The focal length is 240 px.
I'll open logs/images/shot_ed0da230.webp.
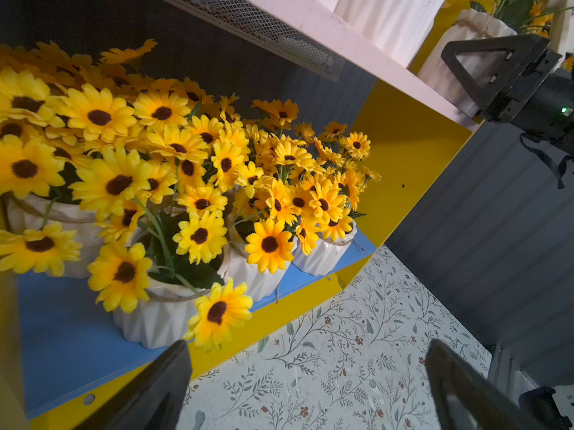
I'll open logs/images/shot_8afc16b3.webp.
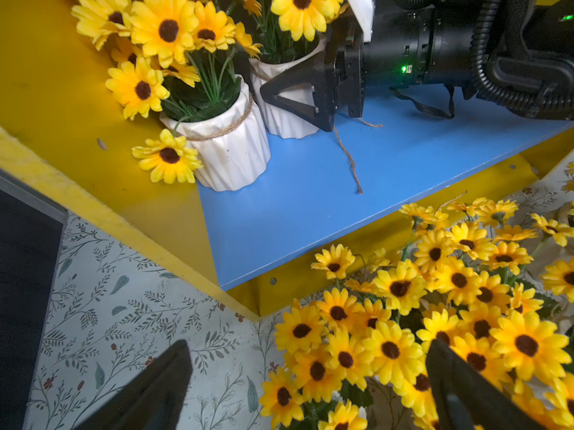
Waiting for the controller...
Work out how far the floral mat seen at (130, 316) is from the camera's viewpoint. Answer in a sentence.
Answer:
That's 37.5 cm.
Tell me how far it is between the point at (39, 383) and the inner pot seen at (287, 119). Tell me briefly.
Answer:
Best guess: 46.1 cm.
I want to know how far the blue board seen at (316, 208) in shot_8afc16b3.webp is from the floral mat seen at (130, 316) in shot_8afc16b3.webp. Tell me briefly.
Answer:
32.5 cm
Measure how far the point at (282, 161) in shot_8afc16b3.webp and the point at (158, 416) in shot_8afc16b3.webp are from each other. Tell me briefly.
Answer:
Roughly 23.5 cm.
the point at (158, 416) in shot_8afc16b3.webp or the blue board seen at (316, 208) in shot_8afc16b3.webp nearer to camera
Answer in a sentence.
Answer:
That's the point at (158, 416) in shot_8afc16b3.webp.
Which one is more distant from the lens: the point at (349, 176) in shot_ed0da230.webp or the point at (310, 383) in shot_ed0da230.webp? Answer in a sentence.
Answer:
The point at (310, 383) in shot_ed0da230.webp, it's more distant.
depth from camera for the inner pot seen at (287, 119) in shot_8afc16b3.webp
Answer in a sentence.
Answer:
Its depth is about 27.5 cm.
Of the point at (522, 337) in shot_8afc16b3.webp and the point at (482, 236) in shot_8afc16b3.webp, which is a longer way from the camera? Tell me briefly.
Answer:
Looks like the point at (482, 236) in shot_8afc16b3.webp.
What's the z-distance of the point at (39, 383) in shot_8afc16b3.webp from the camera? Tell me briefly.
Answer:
Depth: 35.2 cm.
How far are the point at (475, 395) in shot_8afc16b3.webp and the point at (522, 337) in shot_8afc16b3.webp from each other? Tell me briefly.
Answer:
Roughly 13.2 cm in a straight line.
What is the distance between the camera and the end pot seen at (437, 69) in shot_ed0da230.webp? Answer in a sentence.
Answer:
That's 28.0 cm.
